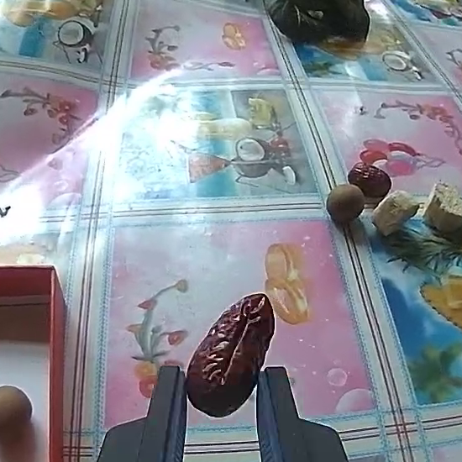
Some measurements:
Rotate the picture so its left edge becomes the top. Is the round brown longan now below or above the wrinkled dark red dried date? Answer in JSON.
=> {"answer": "above"}
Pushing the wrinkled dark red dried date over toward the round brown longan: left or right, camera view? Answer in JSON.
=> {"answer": "left"}
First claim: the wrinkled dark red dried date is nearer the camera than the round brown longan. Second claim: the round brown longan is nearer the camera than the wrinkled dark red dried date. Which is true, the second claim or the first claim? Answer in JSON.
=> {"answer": "the first claim"}
